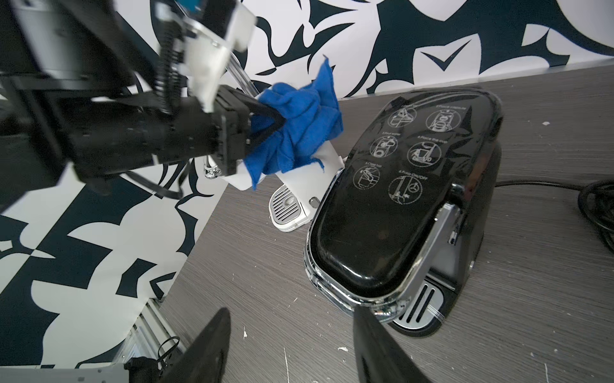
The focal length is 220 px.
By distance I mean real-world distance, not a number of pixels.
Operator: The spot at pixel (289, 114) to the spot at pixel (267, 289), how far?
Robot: 34.7 cm
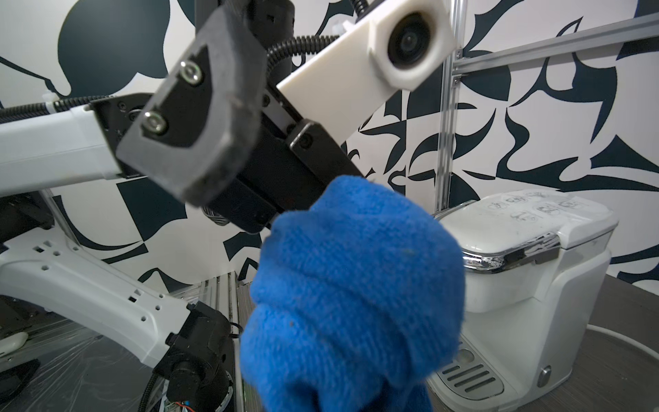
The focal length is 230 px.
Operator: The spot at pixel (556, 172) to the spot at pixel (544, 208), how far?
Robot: 38.6 cm
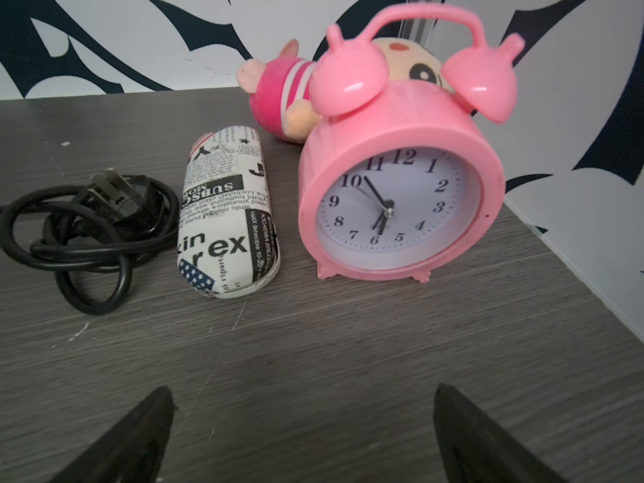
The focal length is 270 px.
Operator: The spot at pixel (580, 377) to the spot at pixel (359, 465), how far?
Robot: 13.9 cm
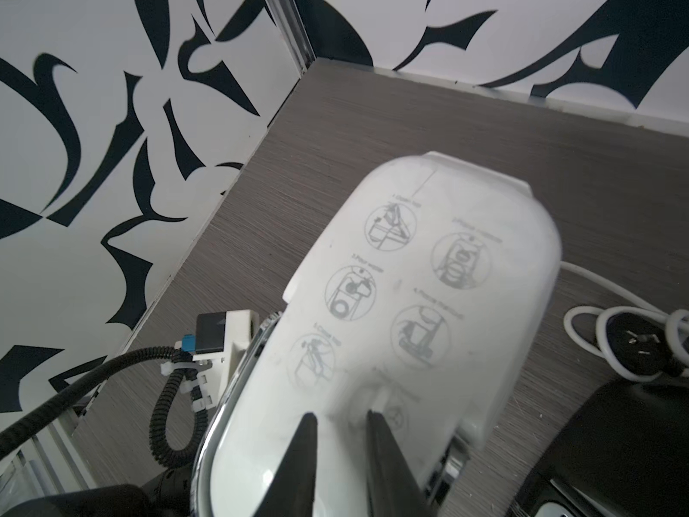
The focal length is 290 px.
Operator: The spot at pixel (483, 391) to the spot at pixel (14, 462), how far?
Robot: 71.8 cm
